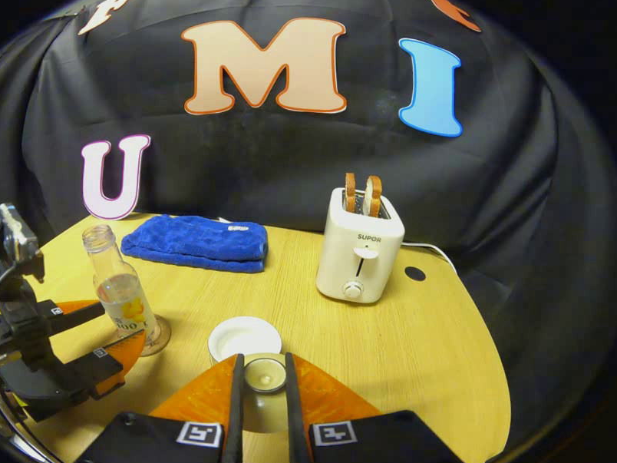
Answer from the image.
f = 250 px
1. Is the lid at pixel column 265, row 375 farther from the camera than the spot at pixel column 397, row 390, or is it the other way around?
The spot at pixel column 397, row 390
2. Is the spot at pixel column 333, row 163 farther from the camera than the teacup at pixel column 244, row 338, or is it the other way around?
The spot at pixel column 333, row 163
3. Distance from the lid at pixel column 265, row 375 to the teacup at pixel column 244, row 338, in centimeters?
18.2cm
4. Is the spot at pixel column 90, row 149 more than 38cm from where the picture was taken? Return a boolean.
True
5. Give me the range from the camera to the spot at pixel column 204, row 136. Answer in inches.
22.0in
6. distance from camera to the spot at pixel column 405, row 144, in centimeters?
53.6cm
